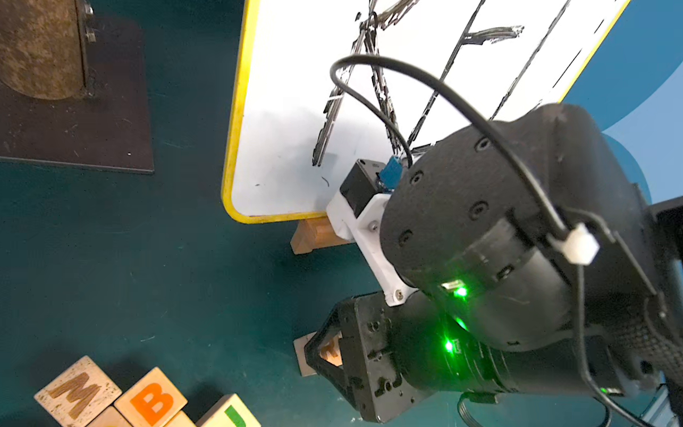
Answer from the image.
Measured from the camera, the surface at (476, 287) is 0.111 m away.
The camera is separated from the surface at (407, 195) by 0.141 m.
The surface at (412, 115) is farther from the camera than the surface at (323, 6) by 0.086 m.
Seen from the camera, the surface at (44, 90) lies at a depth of 0.259 m.
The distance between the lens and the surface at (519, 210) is 0.103 m.
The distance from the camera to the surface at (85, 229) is 0.252 m.
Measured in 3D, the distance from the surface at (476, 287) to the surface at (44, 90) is 0.305 m.
